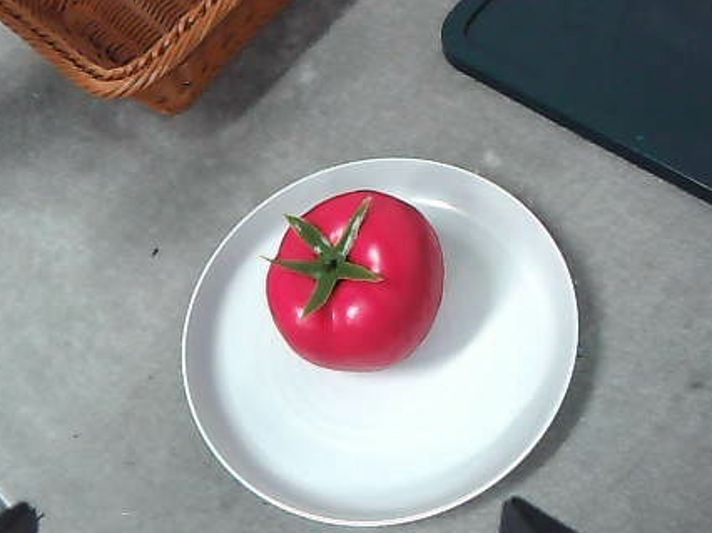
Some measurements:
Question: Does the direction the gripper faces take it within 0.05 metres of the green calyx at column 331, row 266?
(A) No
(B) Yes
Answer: (B) Yes

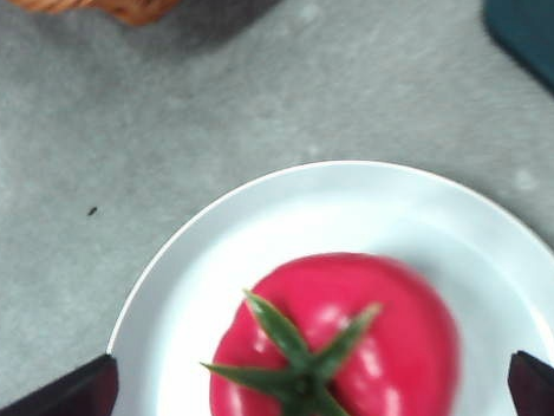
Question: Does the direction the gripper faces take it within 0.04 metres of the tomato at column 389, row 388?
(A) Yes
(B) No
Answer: (A) Yes

